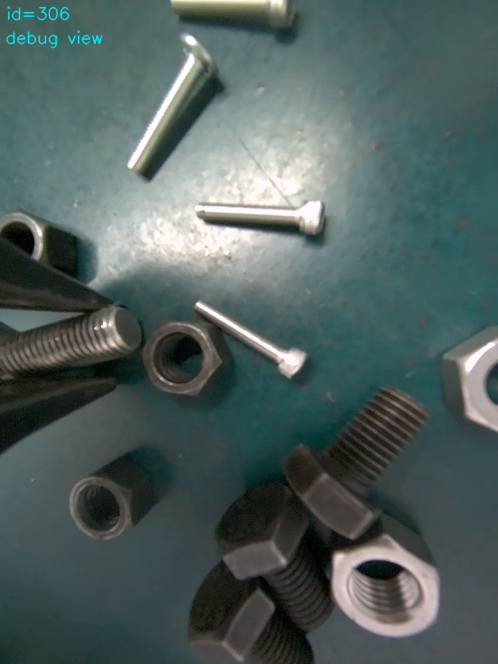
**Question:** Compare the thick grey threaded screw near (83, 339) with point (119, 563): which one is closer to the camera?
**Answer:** The thick grey threaded screw near (83, 339).

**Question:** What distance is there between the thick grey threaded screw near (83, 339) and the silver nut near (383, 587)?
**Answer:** Around 104 millimetres.

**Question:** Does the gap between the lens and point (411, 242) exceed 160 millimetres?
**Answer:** No.

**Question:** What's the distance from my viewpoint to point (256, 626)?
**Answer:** 68 millimetres from the camera.

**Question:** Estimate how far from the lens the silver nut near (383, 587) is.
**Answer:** The depth is 74 millimetres.

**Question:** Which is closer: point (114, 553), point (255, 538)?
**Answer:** The closer one is point (255, 538).

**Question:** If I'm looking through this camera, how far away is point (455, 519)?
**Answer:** Close to 74 millimetres.

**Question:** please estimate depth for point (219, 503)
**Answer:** 90 millimetres.

